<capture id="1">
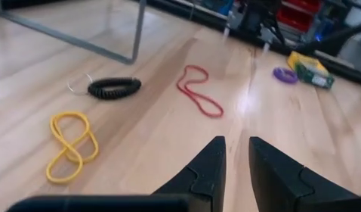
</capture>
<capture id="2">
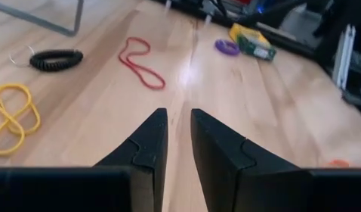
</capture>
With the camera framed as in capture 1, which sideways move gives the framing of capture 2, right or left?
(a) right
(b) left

a

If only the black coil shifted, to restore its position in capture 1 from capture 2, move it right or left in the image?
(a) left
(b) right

b

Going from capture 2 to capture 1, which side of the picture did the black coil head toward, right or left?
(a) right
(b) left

a

